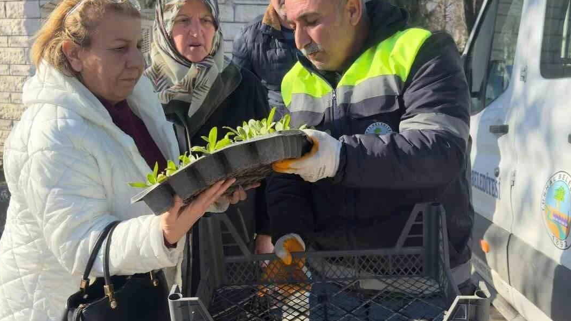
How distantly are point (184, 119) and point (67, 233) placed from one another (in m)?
0.74

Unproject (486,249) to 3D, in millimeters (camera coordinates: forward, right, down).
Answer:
(3203, 1018, 452)

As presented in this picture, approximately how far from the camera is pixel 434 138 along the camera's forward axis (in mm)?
1612

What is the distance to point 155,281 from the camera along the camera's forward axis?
181 centimetres

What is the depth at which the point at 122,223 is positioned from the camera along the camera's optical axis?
157 cm

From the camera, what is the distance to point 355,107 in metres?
1.82

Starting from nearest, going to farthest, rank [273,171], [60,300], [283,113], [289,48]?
[273,171], [60,300], [283,113], [289,48]

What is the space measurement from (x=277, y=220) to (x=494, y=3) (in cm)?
248

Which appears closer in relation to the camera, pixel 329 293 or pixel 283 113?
pixel 329 293

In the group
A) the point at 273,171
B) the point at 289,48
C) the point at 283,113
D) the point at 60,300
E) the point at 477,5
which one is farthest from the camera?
the point at 477,5

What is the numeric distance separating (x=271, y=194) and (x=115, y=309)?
0.59 meters

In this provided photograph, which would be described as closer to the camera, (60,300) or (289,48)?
(60,300)

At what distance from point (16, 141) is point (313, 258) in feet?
2.93

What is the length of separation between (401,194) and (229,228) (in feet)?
1.67

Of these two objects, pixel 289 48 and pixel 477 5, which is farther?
pixel 477 5

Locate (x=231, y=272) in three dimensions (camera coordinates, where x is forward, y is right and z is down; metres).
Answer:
(1.86, -0.16, 0.33)

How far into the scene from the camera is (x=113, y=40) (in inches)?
69.2

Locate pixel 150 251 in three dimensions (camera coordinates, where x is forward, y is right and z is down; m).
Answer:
(1.49, -0.32, 0.22)

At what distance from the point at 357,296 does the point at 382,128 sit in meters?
0.48

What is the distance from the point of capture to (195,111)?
7.30ft

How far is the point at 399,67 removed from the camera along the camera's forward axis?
1.78m

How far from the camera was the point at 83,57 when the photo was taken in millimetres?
1770

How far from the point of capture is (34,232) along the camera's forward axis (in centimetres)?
175
